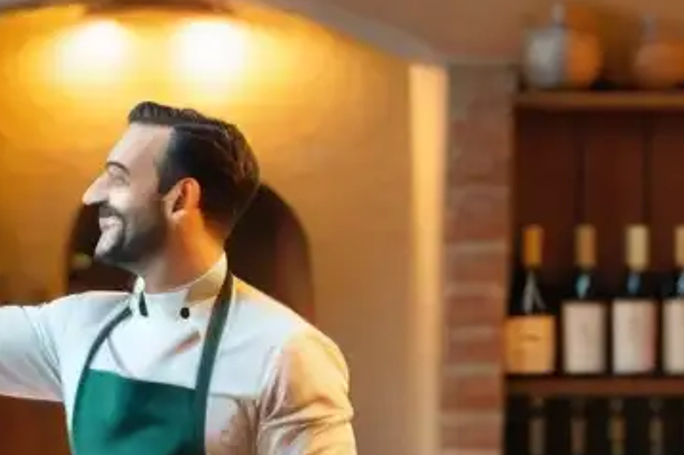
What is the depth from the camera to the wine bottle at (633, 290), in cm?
539.1
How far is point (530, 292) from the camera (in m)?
5.418
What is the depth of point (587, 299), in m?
5.406
